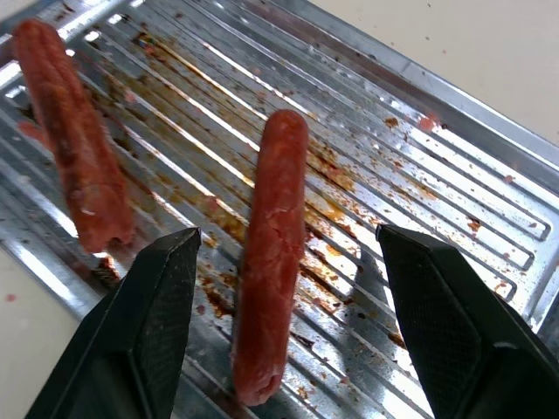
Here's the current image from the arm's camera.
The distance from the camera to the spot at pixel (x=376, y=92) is 14 centimeters.
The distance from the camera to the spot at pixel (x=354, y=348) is 10 centimeters.
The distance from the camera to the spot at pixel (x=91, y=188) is 10 centimeters.
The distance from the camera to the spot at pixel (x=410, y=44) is 15 centimeters.
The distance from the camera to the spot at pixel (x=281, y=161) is 12 centimeters.
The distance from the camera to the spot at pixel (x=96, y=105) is 13 centimeters.
